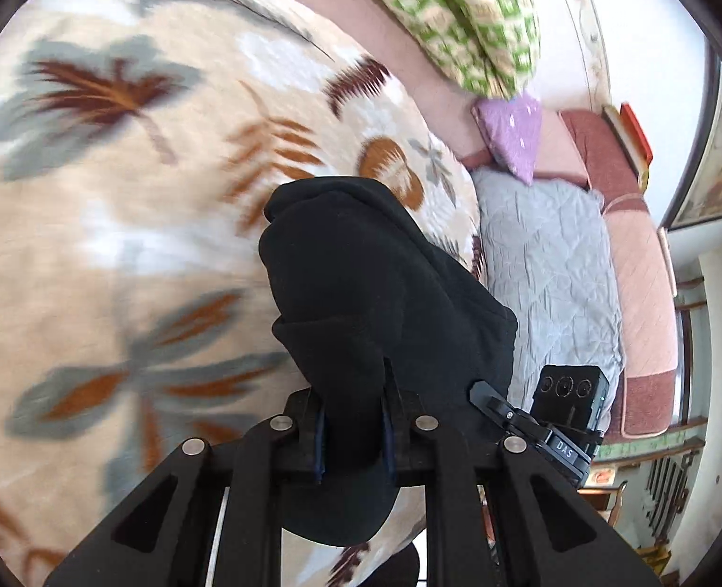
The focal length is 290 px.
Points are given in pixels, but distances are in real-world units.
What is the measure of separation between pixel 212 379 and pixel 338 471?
0.288 feet

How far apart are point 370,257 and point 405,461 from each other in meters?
0.083

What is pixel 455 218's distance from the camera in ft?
1.589

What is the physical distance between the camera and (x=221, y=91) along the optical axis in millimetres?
158

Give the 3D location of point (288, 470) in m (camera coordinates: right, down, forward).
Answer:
(-0.019, 0.047, 0.066)

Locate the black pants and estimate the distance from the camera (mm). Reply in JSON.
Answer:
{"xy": [372, 289], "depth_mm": 119}

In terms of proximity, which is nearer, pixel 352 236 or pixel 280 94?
pixel 352 236

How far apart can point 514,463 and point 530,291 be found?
53.9 centimetres

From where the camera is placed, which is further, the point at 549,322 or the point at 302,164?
the point at 549,322

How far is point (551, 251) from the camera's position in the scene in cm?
52.7

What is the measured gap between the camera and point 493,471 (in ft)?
0.219

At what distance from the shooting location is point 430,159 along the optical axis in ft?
1.522

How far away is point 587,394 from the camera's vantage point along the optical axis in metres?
0.199

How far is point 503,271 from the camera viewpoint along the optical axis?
545mm

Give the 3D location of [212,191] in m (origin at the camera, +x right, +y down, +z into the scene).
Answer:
(-0.090, -0.062, 0.153)

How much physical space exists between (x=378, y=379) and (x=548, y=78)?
3.100 ft

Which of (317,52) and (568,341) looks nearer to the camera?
(317,52)

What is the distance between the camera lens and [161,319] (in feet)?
0.397
